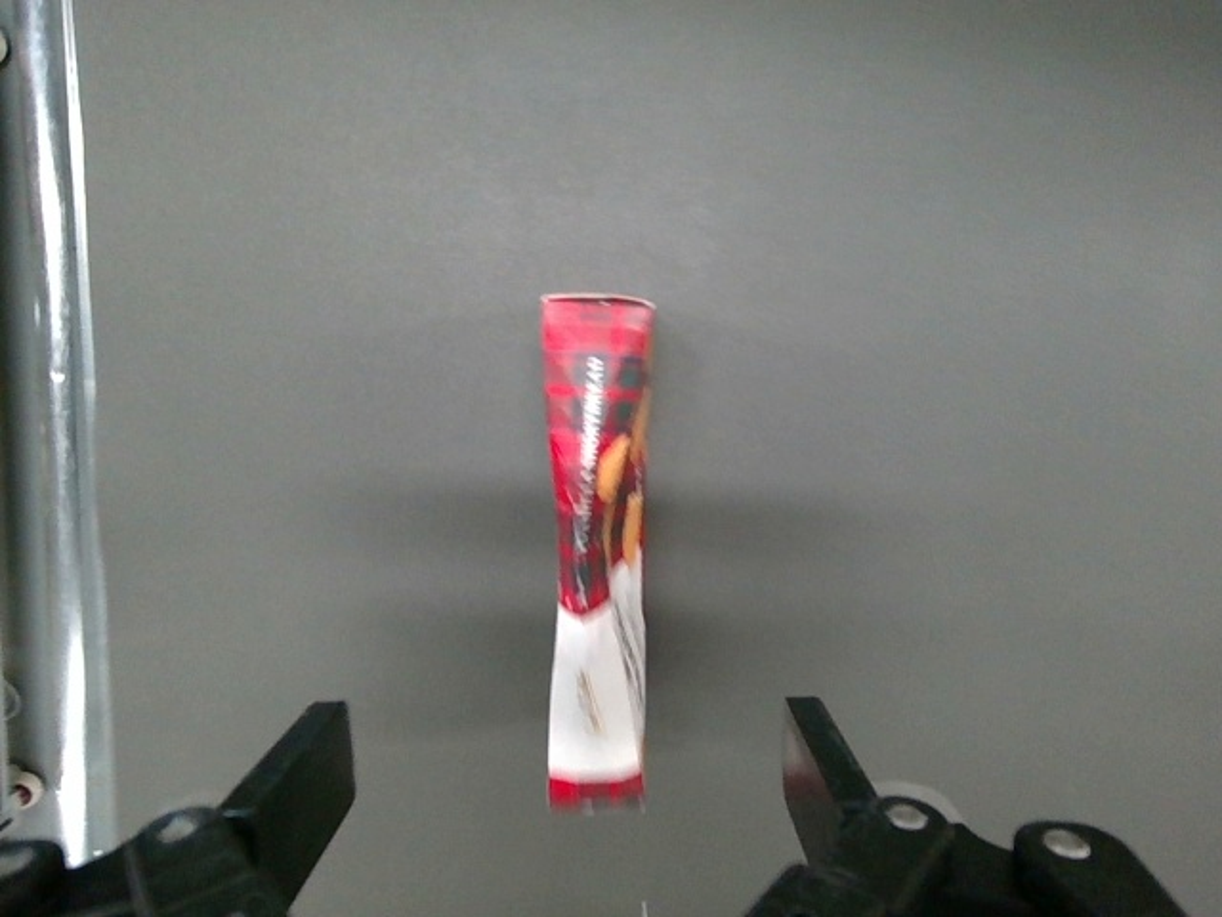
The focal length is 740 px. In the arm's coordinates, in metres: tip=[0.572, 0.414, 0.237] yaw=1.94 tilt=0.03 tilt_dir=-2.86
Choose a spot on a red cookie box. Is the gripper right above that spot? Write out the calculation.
Red cookie box: pixel (602, 516)
Spot straight below the gripper: (582, 556)
Error right in the image ≈ 0.007 m
Error up in the image ≈ 0.015 m
Image right, in the arm's axes = (cos(yaw), sin(yaw)) = (cos(1.94), sin(1.94)) = (-0.361, 0.933)
Image up, in the arm's axes = (-sin(yaw), cos(yaw)) = (-0.933, -0.361)
Move = error right × image right + error up × image up = 0.007 × (-0.361, 0.933) + 0.015 × (-0.933, -0.361) = (-0.017, 0.001) m
Target = tip + move = (0.572, 0.414) + (-0.017, 0.001) = (0.555, 0.415) m
Length of the move = √((-0.017)² + 0.001²) = 0.017 m
Lined up (within 0.02 m)? 0.017 < 0.02, so yes
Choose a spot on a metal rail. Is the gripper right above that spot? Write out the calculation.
Metal rail: pixel (50, 423)
Spot straight below the gripper: (582, 556)
Error right in the image ≈ -0.278 m
Error up in the image ≈ 0.050 m
Image right, in the arm's axes = (cos(yaw), sin(yaw)) = (cos(1.94), sin(1.94)) = (-0.361, 0.933)
Image up, in the arm's axes = (-sin(yaw), cos(yaw)) = (-0.933, -0.361)
Move = error right × image right + error up × image up = -0.278 × (-0.361, 0.933) + 0.050 × (-0.933, -0.361) = (0.054, -0.277) m
Target = tip + move = (0.572, 0.414) + (0.054, -0.277) = (0.626, 0.137) m
Length of the move = √(0.054² + (-0.277)²) = 0.282 m
Lined up (within 0.02 m)? 0.282 ≥ 0.02, so no
